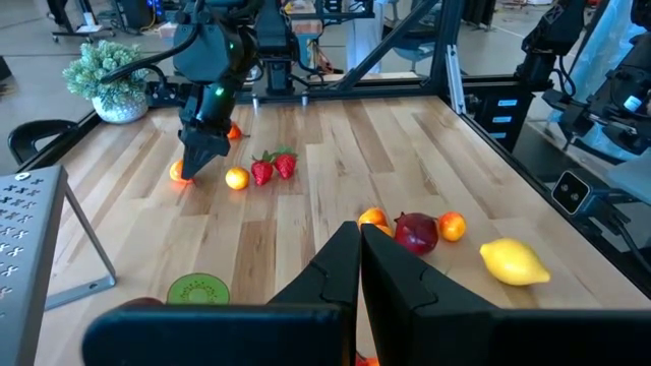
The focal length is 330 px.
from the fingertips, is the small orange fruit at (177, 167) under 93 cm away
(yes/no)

yes

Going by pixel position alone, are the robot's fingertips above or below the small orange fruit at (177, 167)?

below

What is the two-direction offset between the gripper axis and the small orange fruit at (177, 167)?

left: 22.8 cm / down: 8.1 cm

